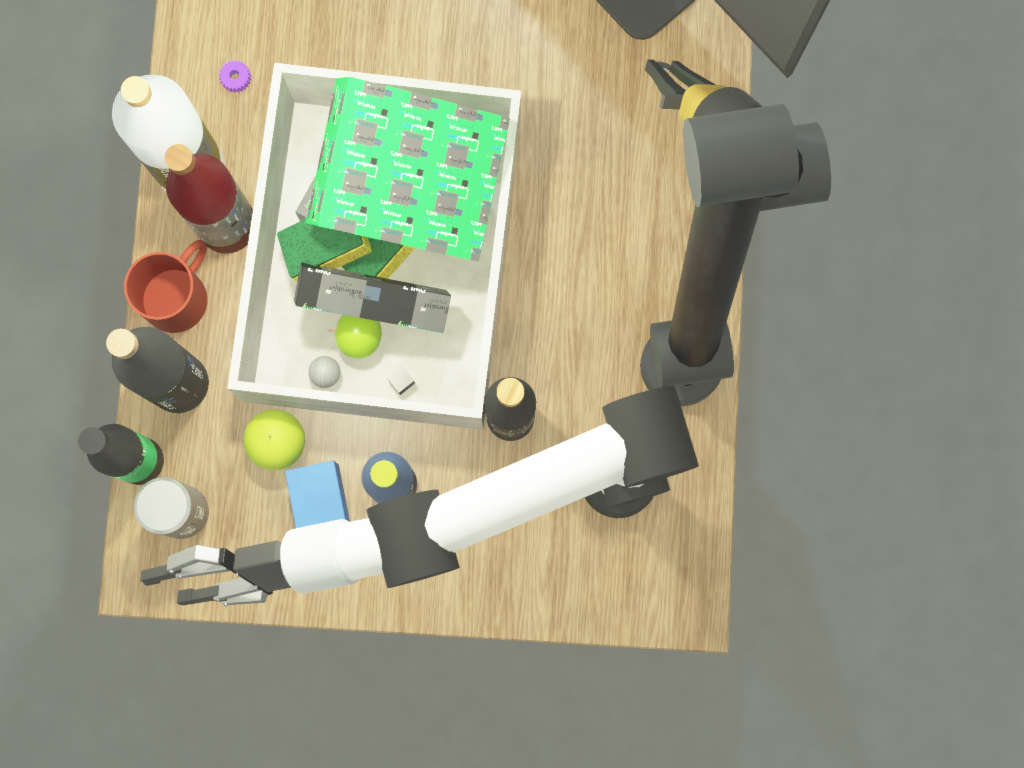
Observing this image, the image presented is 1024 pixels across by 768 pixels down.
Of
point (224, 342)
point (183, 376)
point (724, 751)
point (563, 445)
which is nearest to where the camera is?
point (563, 445)

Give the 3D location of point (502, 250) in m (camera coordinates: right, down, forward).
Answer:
(-0.011, -0.161, 1.941)

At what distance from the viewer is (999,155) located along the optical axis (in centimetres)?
283.9

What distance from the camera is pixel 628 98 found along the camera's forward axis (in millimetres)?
2067

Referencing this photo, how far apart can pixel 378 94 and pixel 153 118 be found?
25.3cm

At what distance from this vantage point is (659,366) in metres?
1.88

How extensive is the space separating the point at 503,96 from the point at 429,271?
0.24m

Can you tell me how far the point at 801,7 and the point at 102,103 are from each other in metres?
1.49

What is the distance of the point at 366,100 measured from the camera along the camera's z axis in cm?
183.7

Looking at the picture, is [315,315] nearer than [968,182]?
Yes

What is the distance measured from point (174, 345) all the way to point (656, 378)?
1.906 feet

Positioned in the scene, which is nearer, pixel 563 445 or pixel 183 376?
pixel 563 445

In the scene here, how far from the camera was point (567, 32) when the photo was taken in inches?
81.87

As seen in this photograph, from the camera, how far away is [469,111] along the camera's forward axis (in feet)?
6.18

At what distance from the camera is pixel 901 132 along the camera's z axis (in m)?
2.85

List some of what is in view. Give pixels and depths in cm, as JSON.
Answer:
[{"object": "gear", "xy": [231, 71], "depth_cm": 205.9}, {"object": "box", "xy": [407, 168], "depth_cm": 186.6}]

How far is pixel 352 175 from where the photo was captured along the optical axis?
184.4 cm

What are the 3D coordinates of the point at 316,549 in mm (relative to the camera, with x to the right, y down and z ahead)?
(-188, 159, 1552)
